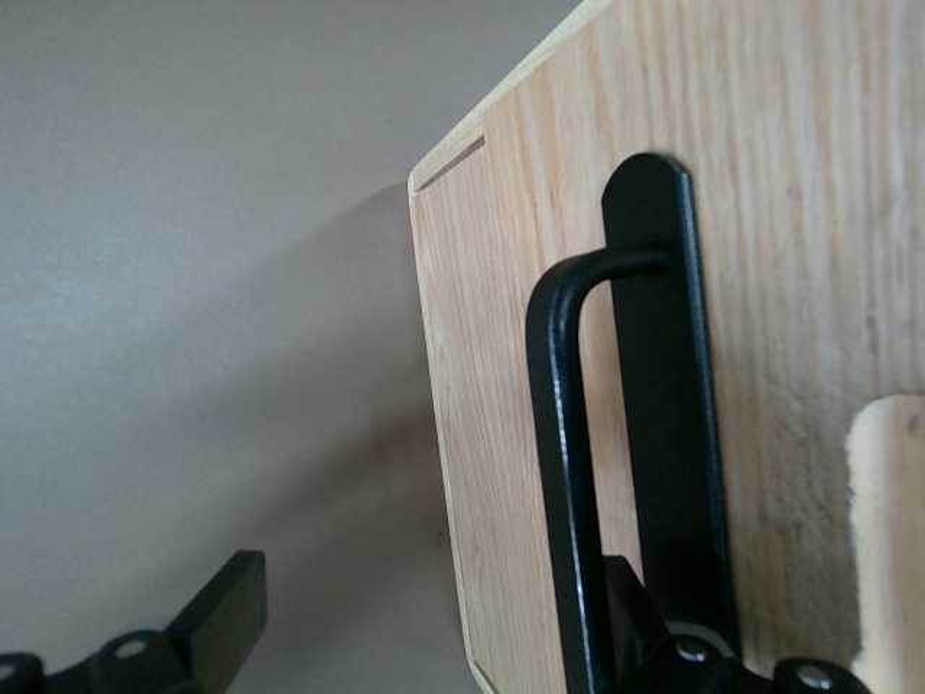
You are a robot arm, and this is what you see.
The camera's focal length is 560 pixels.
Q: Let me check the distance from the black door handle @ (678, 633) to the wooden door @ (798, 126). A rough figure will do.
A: 10 cm
